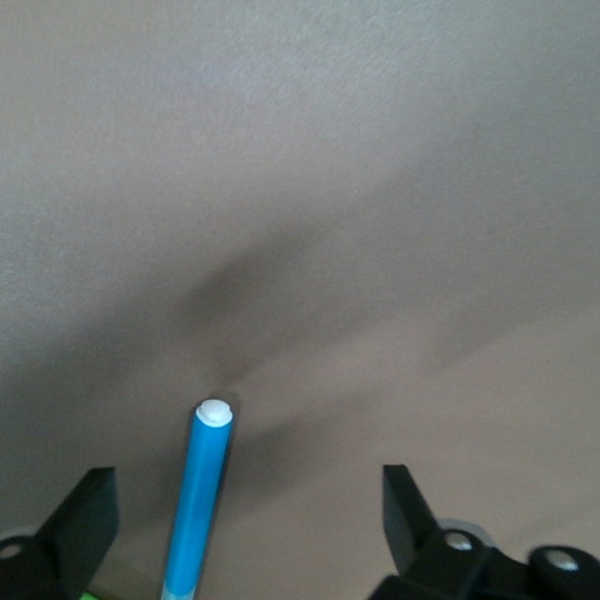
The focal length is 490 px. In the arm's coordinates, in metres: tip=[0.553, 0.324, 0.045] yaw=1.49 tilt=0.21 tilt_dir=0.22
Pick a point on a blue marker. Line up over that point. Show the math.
Blue marker: at (213, 418)
Spot straight below the gripper: (248, 404)
Error right in the image ≈ -0.014 m
Error up in the image ≈ 0.001 m
Image right, in the arm's axes = (cos(yaw), sin(yaw)) = (cos(1.49), sin(1.49)) = (0.081, 0.997)
Image up, in the arm's axes = (-sin(yaw), cos(yaw)) = (-0.997, 0.081)
Move = error right × image right + error up × image up = -0.014 × (0.081, 0.997) + 0.001 × (-0.997, 0.081) = (-0.002, -0.014) m
New position = tip + move = (0.553, 0.324) + (-0.002, -0.014) = (0.551, 0.310) m
Distance to move = √((-0.002)² + (-0.014)²) = 0.014 m
Lined up before the move (within 0.02 m)? 0.014 < 0.02, so yes
